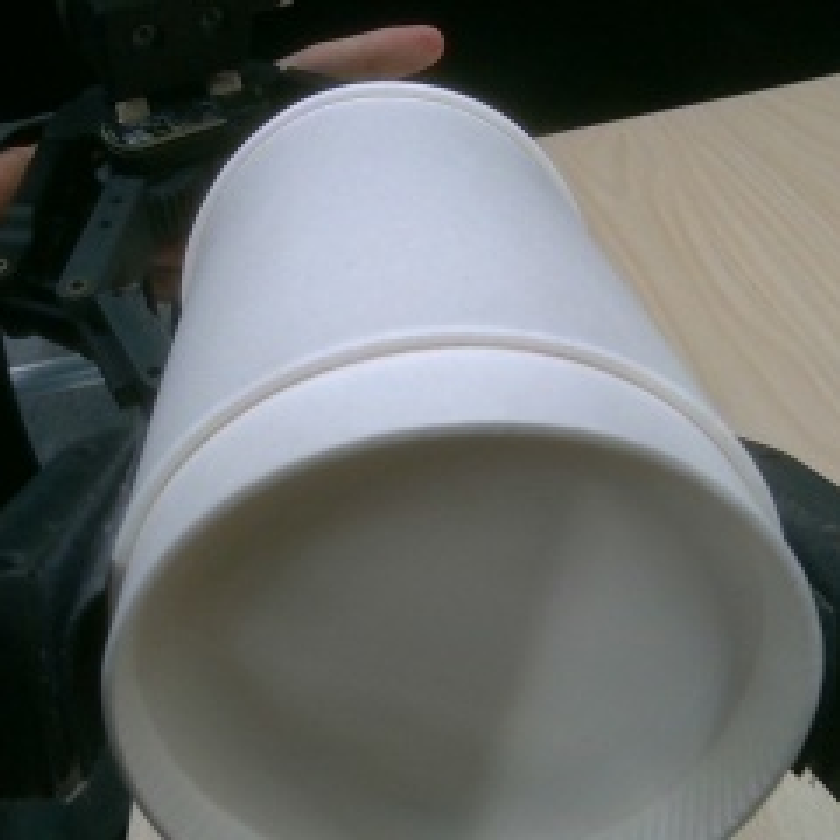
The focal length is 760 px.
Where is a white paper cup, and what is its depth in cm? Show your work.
Pixel: (463, 624)
Opposite edges: (141, 462), (750, 462)
Apparent size = 750 - 141 = 609 px
Physical size: about 5.4 cm
Distance = focal length * physical size / apparent size = 760 * 5.4 / 609 = 6.7 cm
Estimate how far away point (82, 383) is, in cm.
126.6
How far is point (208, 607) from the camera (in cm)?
6.7
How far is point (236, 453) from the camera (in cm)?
6.1
